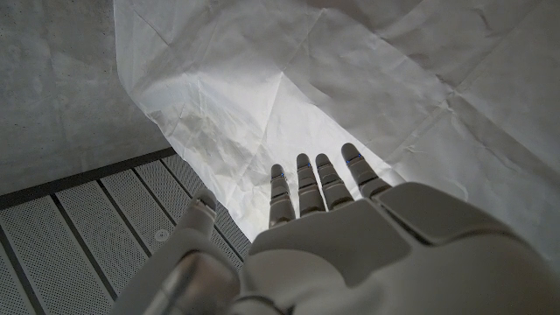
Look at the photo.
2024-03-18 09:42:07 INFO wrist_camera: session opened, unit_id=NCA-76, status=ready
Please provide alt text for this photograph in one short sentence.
A grey robotic hand reaches toward a large, creased white sheet beside a concrete wall.

distance from camera to the wrinkled white sheet at column 289, row 79? Use inches.
14.6in

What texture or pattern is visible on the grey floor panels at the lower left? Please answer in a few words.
Rows of small dots or perforations

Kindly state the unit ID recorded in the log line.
NCA-76

What distance separates the point at column 57, row 194 from the point at column 209, row 111? Use inches.
45.7in

At what distance from the camera does the point at column 403, row 129 appear? Use inches.
11.8in

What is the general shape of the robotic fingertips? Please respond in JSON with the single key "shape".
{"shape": "rounded"}

Estimate depth: the point at column 95, row 185. Use inches.
46.7in

